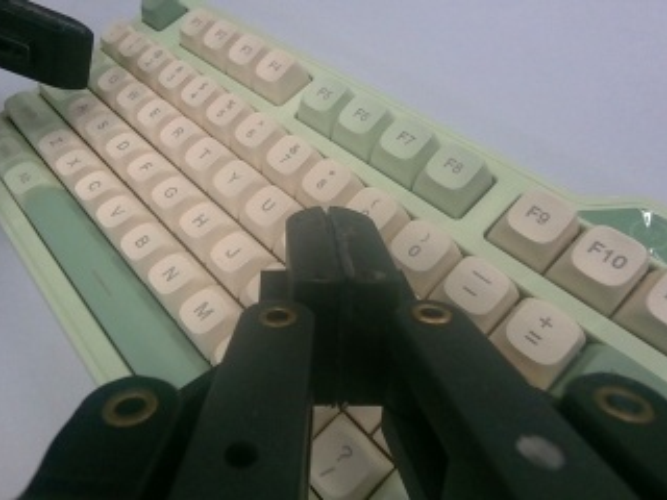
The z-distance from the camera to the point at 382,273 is 7.7 cm.
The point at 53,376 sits 15.6 cm from the camera.
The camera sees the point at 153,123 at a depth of 17.9 cm.
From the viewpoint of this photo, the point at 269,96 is 18.0 cm away.
